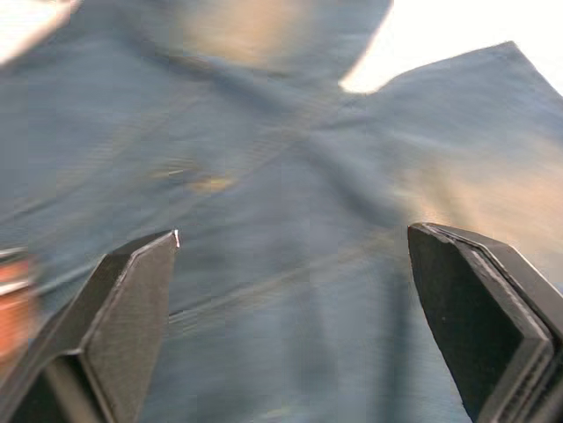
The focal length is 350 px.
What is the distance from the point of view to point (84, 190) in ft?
0.750

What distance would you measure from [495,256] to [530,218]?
0.179m

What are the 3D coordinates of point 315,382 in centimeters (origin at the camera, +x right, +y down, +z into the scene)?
(1.6, 8.6, 16.9)

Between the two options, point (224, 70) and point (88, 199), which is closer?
point (88, 199)

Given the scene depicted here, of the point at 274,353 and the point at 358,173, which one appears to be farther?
the point at 358,173

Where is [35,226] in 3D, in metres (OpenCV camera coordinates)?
(-0.158, 0.012, 0.216)

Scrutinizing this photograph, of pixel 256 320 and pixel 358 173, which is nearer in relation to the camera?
pixel 256 320

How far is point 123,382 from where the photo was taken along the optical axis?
6.7 cm

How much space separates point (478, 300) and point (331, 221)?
0.466 feet

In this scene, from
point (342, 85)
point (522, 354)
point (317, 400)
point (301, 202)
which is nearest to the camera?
point (522, 354)

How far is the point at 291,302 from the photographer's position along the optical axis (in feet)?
0.612

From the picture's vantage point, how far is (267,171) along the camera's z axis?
22.9 centimetres

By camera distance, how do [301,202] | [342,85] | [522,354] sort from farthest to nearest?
[342,85], [301,202], [522,354]

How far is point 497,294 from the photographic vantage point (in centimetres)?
6.3

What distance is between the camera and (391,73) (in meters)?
0.277

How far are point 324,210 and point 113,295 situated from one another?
15.8 centimetres

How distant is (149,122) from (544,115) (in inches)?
11.64

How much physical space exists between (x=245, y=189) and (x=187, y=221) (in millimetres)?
42

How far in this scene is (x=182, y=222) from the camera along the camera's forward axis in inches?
8.43

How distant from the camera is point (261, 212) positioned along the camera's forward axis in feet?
0.701

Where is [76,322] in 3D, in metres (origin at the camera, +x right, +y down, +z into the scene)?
(-0.037, 0.021, 0.061)

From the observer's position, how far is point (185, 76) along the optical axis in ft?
0.931

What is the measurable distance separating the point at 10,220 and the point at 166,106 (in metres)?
0.132
